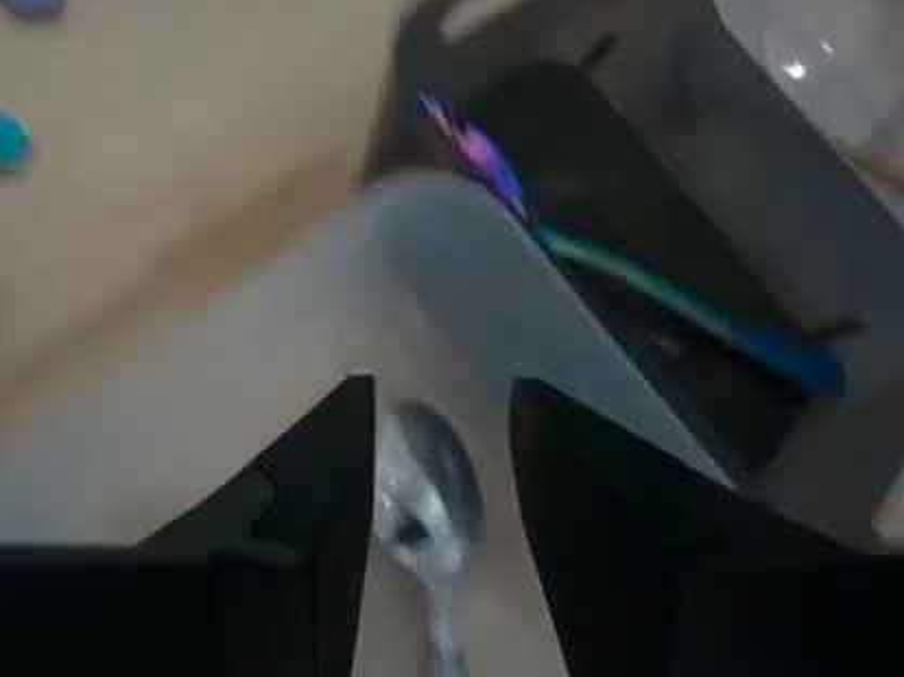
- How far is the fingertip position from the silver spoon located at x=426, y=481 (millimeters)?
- Estimated at 122 millimeters.
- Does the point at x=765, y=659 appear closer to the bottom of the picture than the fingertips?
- Yes.
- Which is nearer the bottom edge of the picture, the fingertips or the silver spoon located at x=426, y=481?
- The silver spoon located at x=426, y=481 is closer to the bottom edge than the fingertips.
